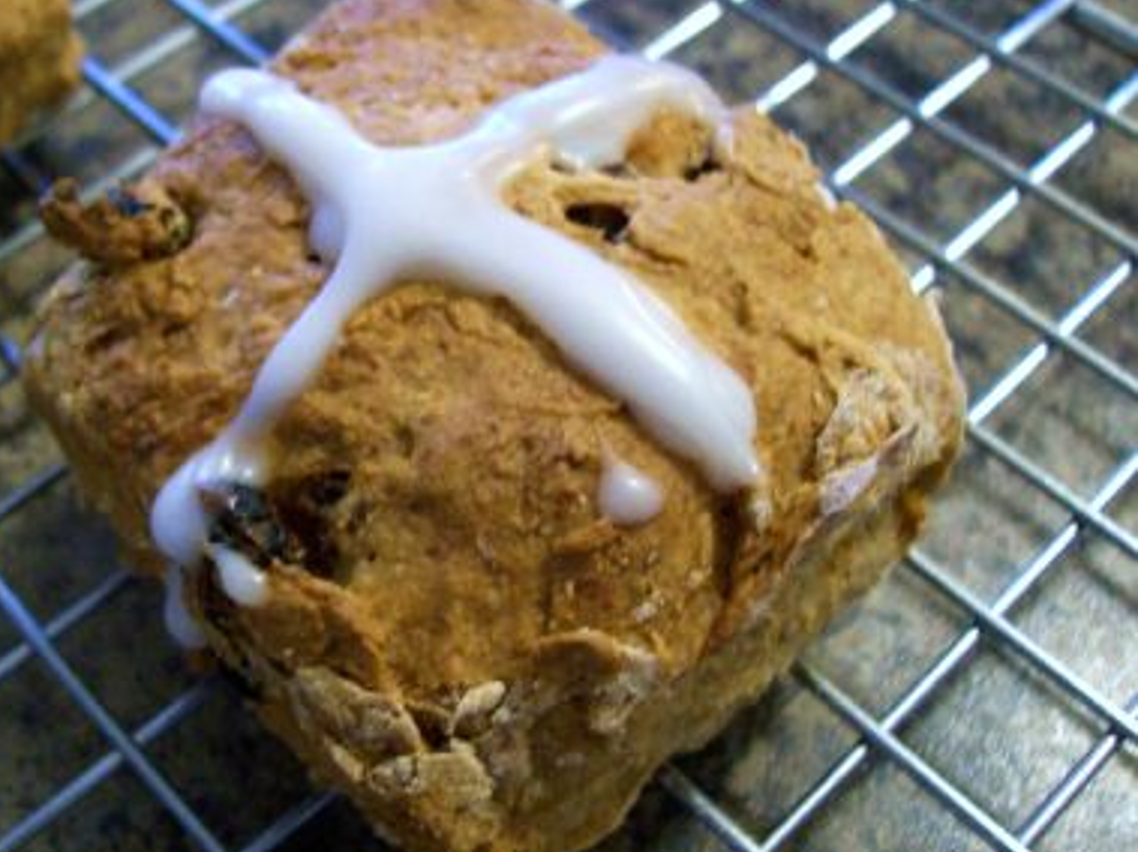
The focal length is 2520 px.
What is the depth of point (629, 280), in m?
0.20
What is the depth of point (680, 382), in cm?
19.1
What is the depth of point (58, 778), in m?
0.22
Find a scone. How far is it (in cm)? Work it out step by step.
Position in the image: (493, 415)
Edges: (52, 199), (863, 586)
Span in the image = √((863 − 52)² + (586 − 199)²) = 899 px
True span ≈ 7.0 cm
Depth = focal length × true span / span in the image = 2520 × 7.0 / 899 = 19.6 cm
